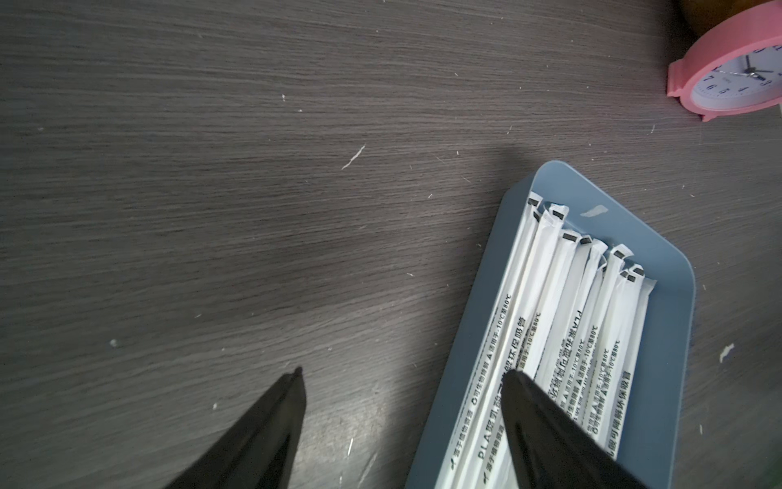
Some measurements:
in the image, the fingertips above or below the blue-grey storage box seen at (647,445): above
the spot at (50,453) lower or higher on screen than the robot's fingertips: lower
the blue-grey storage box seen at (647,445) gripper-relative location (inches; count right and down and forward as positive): (8, 6, 2)
